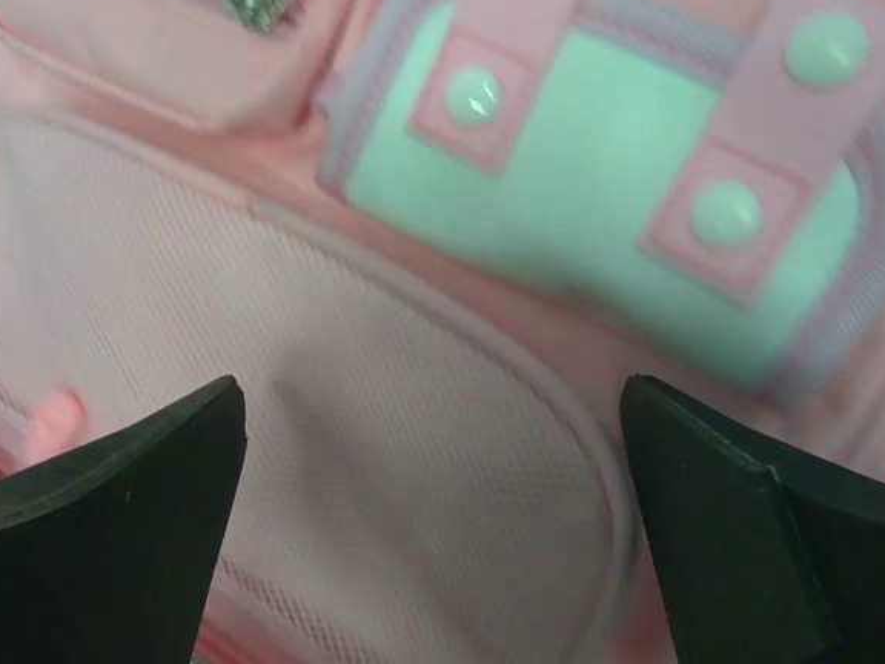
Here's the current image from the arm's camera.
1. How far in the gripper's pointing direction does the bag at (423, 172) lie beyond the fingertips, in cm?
around 3.7 cm
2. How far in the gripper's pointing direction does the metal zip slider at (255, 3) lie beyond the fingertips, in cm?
around 7.7 cm
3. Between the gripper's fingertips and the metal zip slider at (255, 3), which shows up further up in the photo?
the metal zip slider at (255, 3)
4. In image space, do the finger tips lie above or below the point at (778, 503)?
above
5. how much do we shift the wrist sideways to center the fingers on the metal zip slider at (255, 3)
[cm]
left 4.3 cm
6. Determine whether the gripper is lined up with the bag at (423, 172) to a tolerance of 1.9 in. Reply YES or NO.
YES
